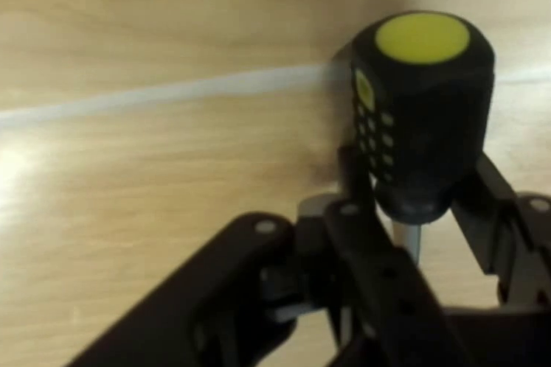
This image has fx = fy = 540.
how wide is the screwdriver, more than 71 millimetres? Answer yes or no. No.
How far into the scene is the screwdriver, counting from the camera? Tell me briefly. The distance between the lens and the screwdriver is 124 millimetres.
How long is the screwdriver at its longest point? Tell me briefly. Taking its longest dimension, the screwdriver measures about 59 millimetres.
